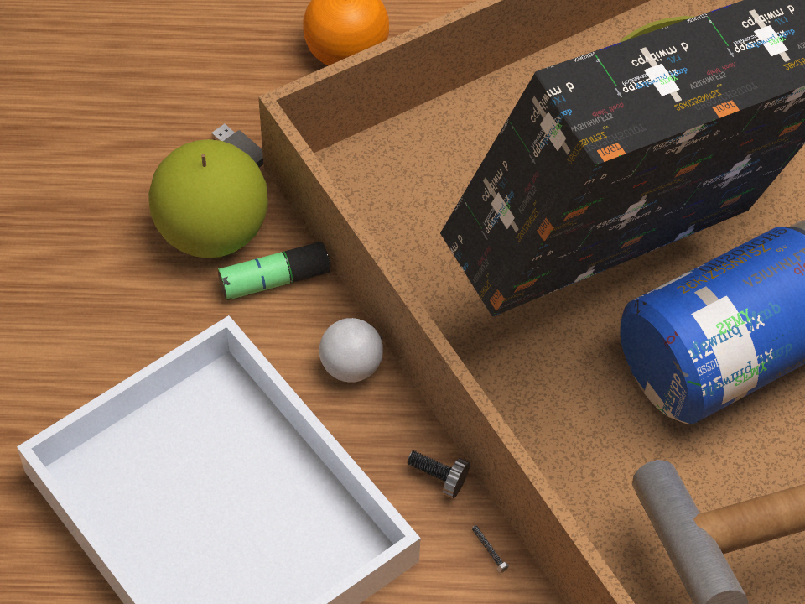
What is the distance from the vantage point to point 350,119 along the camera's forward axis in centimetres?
126.4

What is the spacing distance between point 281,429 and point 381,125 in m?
0.247

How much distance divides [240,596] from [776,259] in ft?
1.240

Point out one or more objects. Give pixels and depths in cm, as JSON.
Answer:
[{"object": "battery", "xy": [274, 270], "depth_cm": 119.7}, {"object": "box", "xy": [633, 150], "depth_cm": 96.8}]

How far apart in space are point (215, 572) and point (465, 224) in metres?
0.252

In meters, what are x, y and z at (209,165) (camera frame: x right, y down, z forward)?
(-0.122, -0.086, 1.178)

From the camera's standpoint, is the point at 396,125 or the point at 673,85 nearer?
the point at 673,85

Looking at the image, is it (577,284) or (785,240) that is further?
(577,284)

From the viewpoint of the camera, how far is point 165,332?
1.193 meters

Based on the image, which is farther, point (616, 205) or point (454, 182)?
point (454, 182)

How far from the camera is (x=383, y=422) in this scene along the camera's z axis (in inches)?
45.63

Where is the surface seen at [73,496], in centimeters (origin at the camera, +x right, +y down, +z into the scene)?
(-19.8, 11.7, 112.4)

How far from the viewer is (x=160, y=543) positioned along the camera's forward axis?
3.635ft

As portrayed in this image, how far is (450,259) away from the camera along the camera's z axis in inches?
48.17

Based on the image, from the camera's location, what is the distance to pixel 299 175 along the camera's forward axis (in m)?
1.198

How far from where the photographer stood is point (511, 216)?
103.9cm

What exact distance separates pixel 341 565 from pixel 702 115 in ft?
1.111

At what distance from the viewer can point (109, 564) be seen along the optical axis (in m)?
1.069
